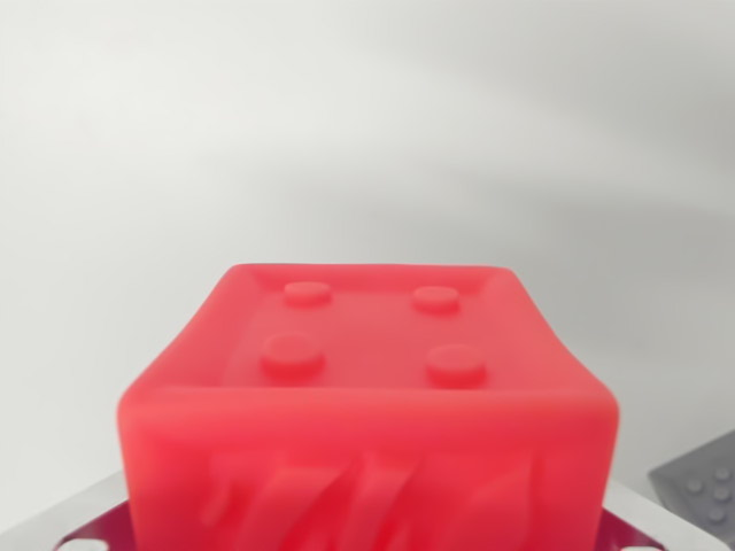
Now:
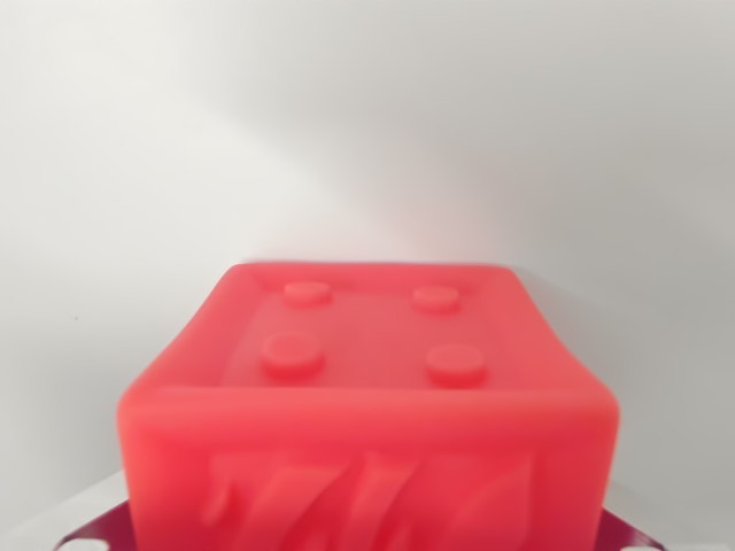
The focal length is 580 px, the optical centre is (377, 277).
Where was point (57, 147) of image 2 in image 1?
[69, 87]
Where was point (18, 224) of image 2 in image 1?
[63, 131]
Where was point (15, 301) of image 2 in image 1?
[72, 170]
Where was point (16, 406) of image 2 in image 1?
[88, 226]
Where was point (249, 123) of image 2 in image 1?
[146, 47]
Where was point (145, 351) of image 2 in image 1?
[138, 177]
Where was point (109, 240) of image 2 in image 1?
[104, 125]
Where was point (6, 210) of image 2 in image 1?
[55, 126]
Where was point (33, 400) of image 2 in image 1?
[95, 220]
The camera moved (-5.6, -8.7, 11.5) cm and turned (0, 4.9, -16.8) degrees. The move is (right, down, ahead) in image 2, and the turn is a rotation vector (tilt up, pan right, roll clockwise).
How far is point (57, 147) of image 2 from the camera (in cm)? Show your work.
In image 1: (69, 87)
Lens distortion: small
With the camera's turn undone = (69, 87) rotated by (0, -4.9, 16.8) degrees = (76, -14)
Parallax in y = -14 - 147 = -161 px
Pixels from centre = -14 - 277 = -291 px
Depth = (focal length × move down - pixels from centre × move ahead) / parallax = (580 × (-8.7) - (-291) × 11.5) / (-161) = (-5046 - (-3346.5)) / (-161) = -1699.5 / (-161) = 10.6 cm
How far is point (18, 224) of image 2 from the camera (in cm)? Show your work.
In image 1: (63, 131)
Lens distortion: small
With the camera's turn undone = (63, 131) rotated by (0, -4.9, 16.8) degrees = (56, 28)
Parallax in y = 28 - 224 = -196 px
Pixels from centre = 28 - 277 = -249 px
Depth = (focal length × move down - pixels from centre × move ahead) / parallax = (580 × (-8.7) - (-249) × 11.5) / (-196) = (-5046 - (-2863.5)) / (-196) = -2182.5 / (-196) = 11.1 cm
